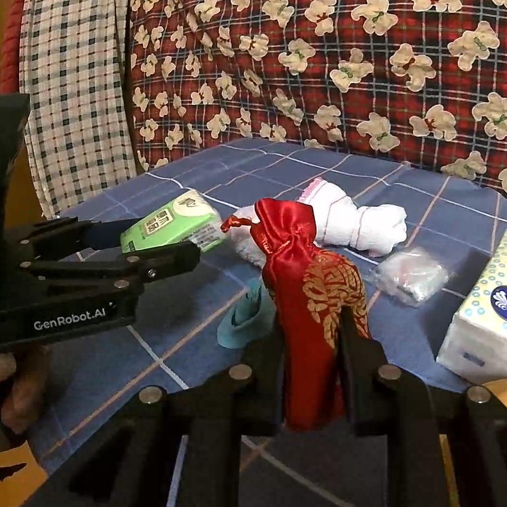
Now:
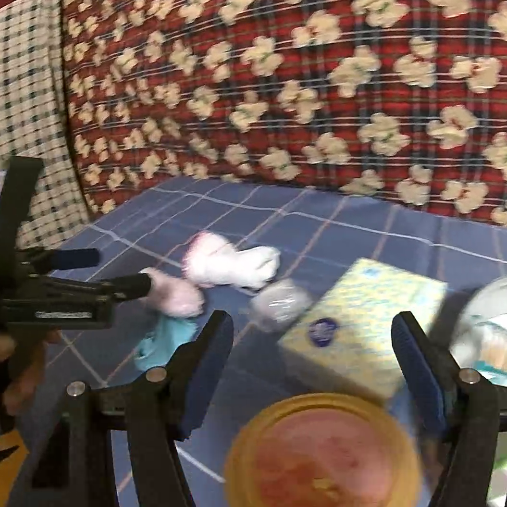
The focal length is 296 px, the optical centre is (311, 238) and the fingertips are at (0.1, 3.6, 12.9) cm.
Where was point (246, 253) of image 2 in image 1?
[373, 208]
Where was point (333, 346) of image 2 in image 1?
out of view
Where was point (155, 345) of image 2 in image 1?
[257, 310]
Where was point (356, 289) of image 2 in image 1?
out of view
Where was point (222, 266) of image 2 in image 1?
[344, 221]
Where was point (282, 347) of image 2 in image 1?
[461, 319]
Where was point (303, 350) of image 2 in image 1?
[491, 323]
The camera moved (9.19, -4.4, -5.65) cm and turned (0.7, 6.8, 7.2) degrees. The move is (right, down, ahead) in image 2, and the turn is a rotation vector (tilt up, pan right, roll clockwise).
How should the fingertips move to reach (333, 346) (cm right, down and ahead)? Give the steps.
In image 1: out of view, so can't triangulate
Depth by eye ≈ 20.0 cm
Right of the camera ≈ 1.6 cm
Down from the camera ≈ 7.6 cm
Offset = (right, down, depth) - fingertips = (1.6, 7.6, 20.0) - (0.1, 3.6, 12.9) = (1.5, 4.0, 7.1) cm
Would the fingertips close on that exact spot? no
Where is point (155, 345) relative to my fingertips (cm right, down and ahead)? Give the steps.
In image 1: (257, 310)
Lens distortion: too large to triangulate
Depth by eye ≈ 22.4 cm
Right of the camera ≈ -13.9 cm
Down from the camera ≈ 9.5 cm
Offset = (right, down, depth) - fingertips = (-13.9, 9.5, 22.4) - (0.1, 3.6, 12.9) = (-14.0, 5.9, 9.5) cm
Would the fingertips close on that exact spot? no
